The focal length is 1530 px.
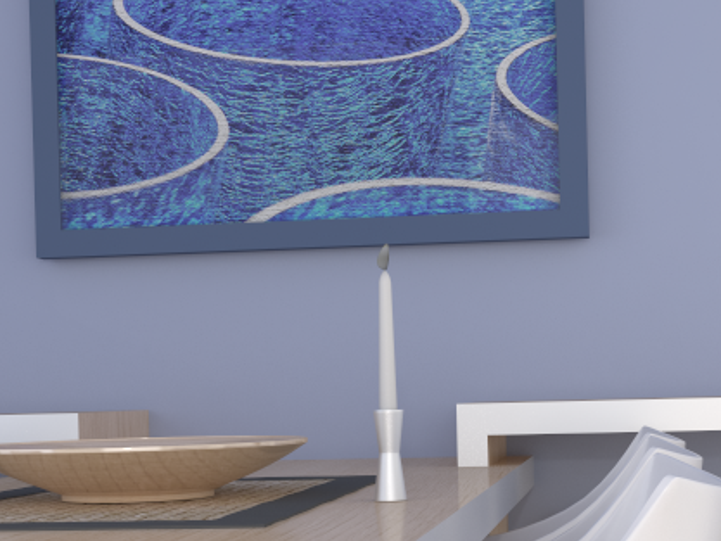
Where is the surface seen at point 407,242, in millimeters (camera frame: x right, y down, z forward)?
(103, -60, 3393)

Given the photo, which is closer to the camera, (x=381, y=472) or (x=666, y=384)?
(x=381, y=472)

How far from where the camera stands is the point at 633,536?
121cm

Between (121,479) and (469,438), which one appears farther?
(469,438)

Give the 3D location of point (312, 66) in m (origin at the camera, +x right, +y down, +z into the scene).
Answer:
(-0.11, -0.45, 3.46)

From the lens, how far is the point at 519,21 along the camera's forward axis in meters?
3.39

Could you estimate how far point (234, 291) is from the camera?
139 inches

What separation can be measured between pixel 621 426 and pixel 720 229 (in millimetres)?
657

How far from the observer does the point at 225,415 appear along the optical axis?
11.5 feet

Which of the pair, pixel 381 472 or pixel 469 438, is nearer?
pixel 381 472

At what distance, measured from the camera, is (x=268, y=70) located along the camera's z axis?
3478mm

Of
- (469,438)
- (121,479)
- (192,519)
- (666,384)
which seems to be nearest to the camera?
(192,519)

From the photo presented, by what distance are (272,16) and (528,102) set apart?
1.98 feet

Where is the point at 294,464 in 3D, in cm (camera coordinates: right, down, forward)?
(-14, 41, 326)

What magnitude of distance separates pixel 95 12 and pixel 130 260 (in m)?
0.56

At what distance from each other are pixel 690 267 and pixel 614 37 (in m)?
0.53

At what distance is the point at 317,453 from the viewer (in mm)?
3464

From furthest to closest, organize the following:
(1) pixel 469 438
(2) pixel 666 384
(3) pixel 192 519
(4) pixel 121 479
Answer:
(2) pixel 666 384 > (1) pixel 469 438 > (4) pixel 121 479 > (3) pixel 192 519

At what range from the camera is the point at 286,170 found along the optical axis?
3454 millimetres

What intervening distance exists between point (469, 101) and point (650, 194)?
17.6 inches

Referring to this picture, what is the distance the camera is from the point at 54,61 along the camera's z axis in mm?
3563

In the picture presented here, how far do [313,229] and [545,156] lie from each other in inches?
21.0

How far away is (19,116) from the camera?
3644 millimetres
